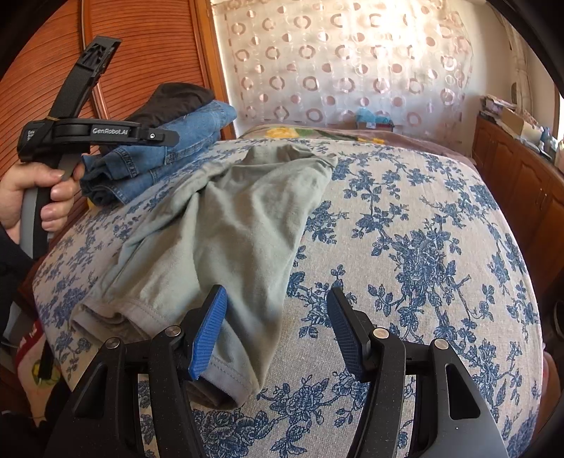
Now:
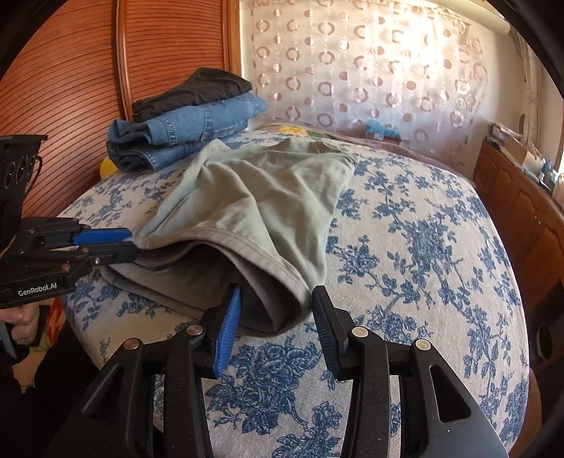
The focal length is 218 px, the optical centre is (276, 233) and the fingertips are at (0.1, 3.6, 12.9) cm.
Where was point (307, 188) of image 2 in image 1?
[263, 216]
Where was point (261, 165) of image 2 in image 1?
[223, 185]
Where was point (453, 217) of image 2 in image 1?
[457, 218]
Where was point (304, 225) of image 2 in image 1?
[251, 272]
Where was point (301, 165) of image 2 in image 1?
[264, 181]
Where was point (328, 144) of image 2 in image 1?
[299, 148]
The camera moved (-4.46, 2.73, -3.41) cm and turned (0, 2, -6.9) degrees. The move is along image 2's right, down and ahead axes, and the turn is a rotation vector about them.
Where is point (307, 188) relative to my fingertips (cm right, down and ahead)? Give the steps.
Match in image 1: (263, 216)
Lens distortion: small
Corrected for the turn = (263, 216) rotated by (0, -2, 6.9) degrees = (258, 214)
Parallax in x = 258 - 307 = -49 px
Pixels from centre = 258 - 276 = -18 px
Depth = (focal length * move right - pixels from centre * move ahead) / parallax = (218 * (-4.46) - (-18) * (-3.41)) / (-49) = (-972.28 - 61.38) / (-49) = -1033.66 / (-49) = 21.1 cm
Right of the camera = (x - centre x) * depth / focal length = (307 - 276) * 21.1 / 218 = 3.0 cm
Down from the camera = (y - centre y) * depth / focal length = (188 - 233) * 21.1 / 218 = -4.4 cm
Offset = (right, down, depth) - fingertips = (3.0, -4.4, 21.1) - (0.1, 3.6, 12.9) = (2.9, -8.0, 8.2) cm
Between the fingers? no
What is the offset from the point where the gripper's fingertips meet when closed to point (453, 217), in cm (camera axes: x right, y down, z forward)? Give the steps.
Match in image 1: (457, 218)
Lens distortion: too large to triangulate
Estimated depth ≈ 21.3 cm
Right of the camera ≈ 23.1 cm
Down from the camera ≈ -2.0 cm
Offset = (right, down, depth) - fingertips = (23.1, -2.0, 21.3) - (0.1, 3.6, 12.9) = (23.0, -5.6, 8.4) cm
Between the fingers? no
